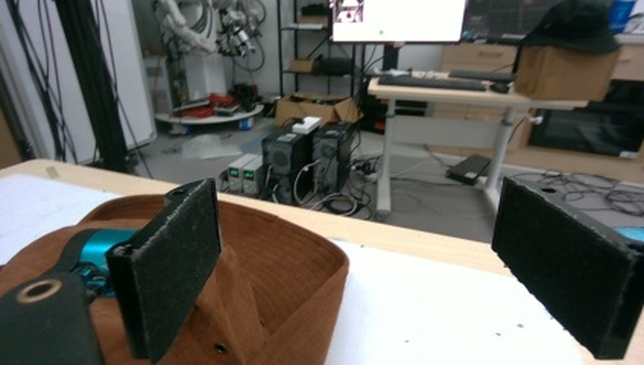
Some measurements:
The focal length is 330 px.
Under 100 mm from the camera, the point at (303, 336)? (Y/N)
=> N.
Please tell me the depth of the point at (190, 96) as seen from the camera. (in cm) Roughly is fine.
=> Estimated at 313 cm.
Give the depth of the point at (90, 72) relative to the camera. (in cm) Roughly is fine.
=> 125 cm.
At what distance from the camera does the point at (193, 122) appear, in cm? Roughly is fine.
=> Close to 289 cm.
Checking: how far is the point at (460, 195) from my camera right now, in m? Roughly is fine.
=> The point at (460, 195) sits about 1.94 m away.
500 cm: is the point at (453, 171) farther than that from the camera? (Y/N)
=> N.
